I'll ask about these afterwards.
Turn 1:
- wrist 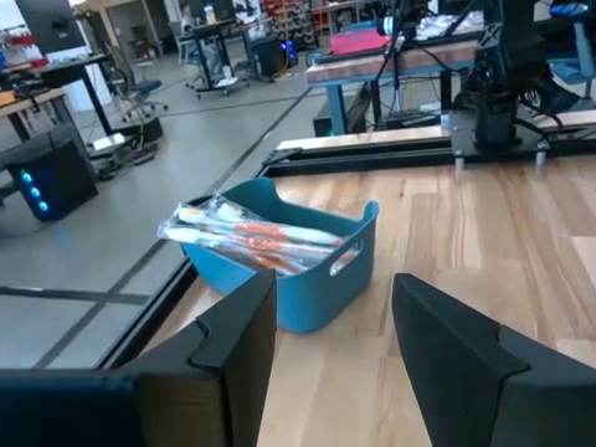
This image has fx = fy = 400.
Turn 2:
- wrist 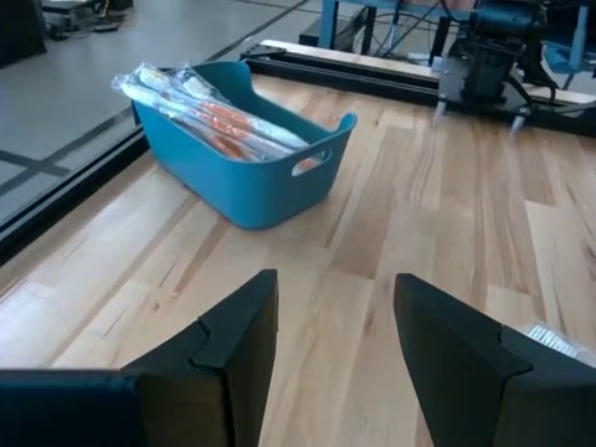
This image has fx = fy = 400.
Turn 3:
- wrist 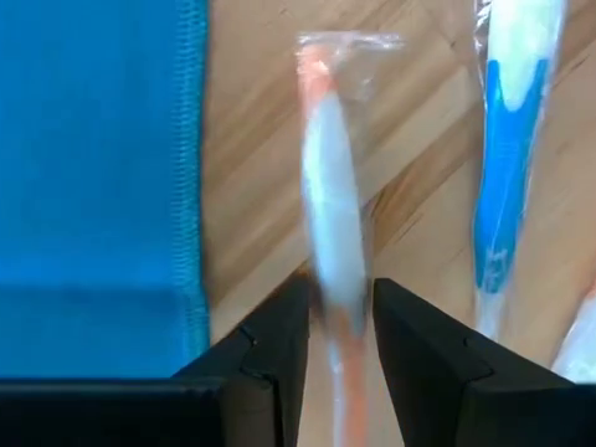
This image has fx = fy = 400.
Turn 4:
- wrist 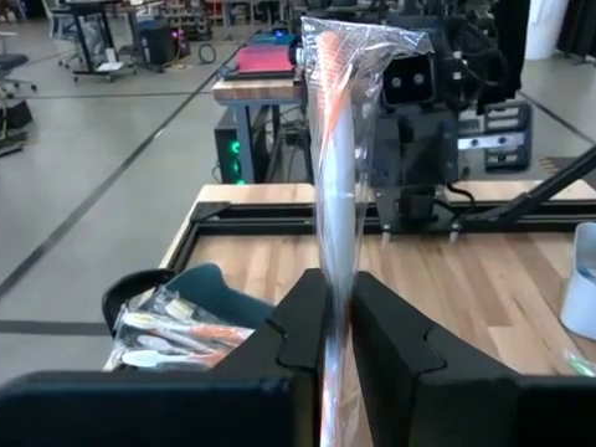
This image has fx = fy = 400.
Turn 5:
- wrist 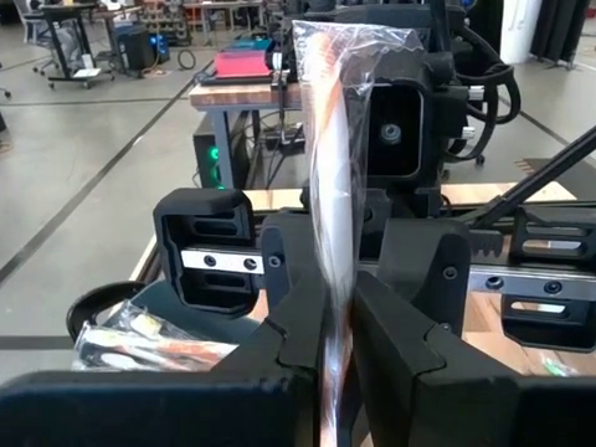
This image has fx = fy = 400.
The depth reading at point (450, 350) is 6.4 cm.
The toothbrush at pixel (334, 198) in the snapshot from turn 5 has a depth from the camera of 9.7 cm.
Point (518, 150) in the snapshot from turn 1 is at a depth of 56.4 cm.
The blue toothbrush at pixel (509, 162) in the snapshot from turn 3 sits 9.9 cm from the camera.
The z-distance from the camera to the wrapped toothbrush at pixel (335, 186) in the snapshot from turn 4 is 9.6 cm.
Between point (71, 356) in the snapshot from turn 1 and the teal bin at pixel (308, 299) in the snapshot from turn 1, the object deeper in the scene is point (71, 356) in the snapshot from turn 1.
